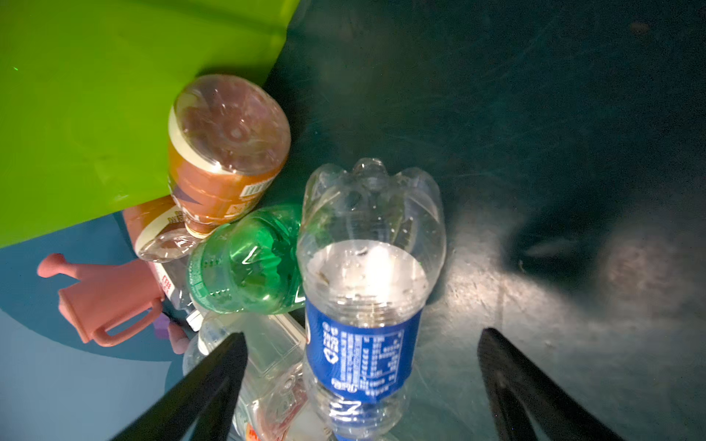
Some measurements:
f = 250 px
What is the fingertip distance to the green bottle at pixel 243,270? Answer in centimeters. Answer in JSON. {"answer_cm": 7.2}
